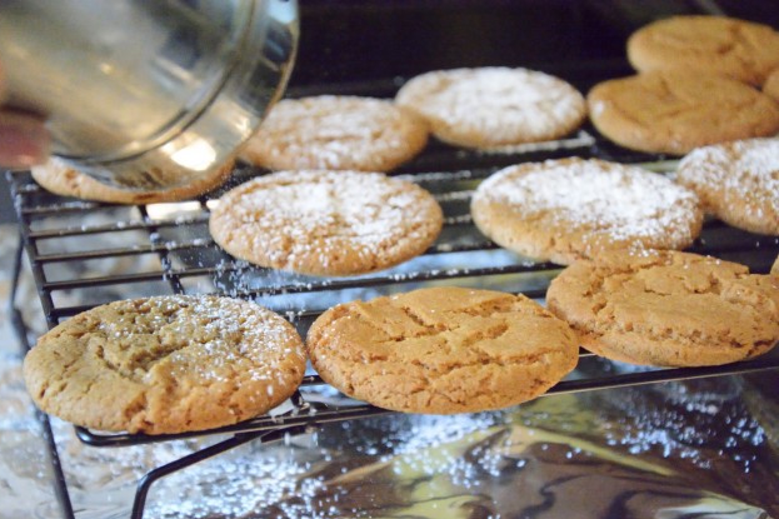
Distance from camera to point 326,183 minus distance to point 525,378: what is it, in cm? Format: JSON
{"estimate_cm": 9.1}
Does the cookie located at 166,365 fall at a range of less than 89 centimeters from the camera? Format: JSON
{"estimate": true}
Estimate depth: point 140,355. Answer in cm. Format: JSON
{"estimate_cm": 37.2}
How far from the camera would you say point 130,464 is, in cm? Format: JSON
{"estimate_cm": 42.0}
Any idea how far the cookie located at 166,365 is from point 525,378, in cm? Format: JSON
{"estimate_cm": 9.5}
